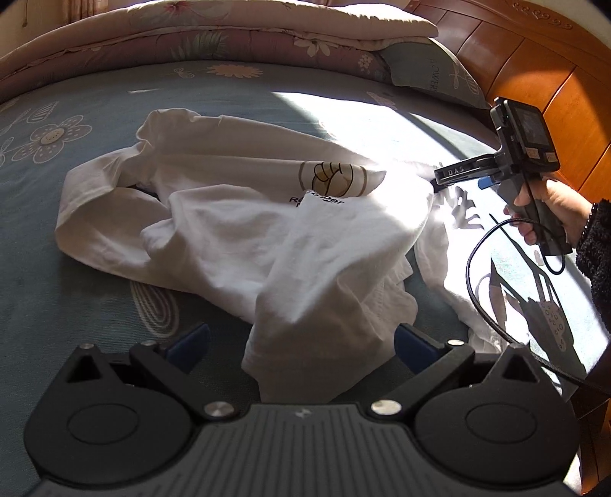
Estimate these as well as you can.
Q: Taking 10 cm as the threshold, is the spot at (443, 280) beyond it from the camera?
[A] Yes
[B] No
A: A
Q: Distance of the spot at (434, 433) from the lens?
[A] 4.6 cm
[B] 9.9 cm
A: A
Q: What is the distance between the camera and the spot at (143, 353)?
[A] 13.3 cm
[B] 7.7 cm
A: B
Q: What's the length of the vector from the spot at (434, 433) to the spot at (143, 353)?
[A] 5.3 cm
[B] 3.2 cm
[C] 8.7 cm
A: C
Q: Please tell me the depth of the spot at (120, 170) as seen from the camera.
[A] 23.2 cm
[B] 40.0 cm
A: A
